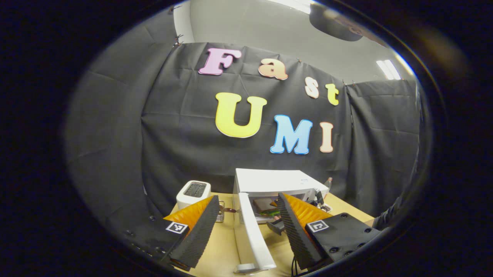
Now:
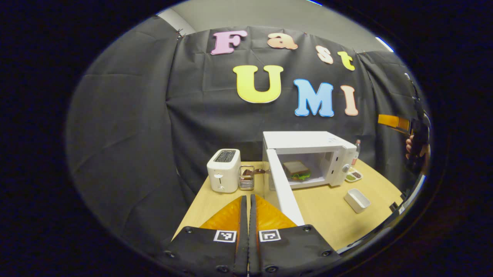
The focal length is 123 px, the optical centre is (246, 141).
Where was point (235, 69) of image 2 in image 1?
[218, 95]
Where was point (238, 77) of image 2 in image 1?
[219, 105]
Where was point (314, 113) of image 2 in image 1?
[289, 150]
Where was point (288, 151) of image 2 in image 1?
[260, 194]
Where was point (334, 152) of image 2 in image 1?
[306, 193]
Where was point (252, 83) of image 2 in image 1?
[232, 115]
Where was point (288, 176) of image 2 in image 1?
[258, 213]
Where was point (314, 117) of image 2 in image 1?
[288, 154]
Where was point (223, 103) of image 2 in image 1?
[199, 131]
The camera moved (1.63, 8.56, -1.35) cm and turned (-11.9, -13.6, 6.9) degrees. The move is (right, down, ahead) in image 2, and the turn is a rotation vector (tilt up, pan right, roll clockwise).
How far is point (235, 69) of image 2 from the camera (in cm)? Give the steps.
Match in image 1: (218, 95)
Lens distortion: too large to triangulate
Depth by eye ~ 70.6 cm
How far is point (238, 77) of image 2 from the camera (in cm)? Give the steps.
Match in image 1: (219, 105)
Lens distortion: too large to triangulate
Depth by eye ~ 72.2 cm
